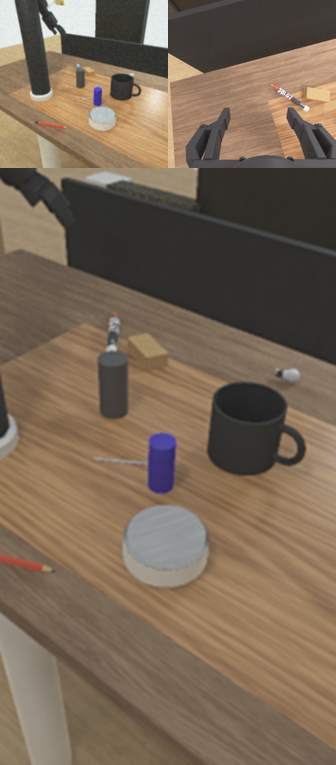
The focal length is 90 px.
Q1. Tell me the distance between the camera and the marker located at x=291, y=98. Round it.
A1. Roughly 12 inches

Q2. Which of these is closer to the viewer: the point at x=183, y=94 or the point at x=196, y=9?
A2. The point at x=196, y=9

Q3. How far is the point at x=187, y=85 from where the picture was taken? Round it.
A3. Roughly 14 inches

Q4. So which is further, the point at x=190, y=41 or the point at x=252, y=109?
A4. The point at x=190, y=41

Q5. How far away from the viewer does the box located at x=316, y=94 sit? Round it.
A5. Roughly 11 inches

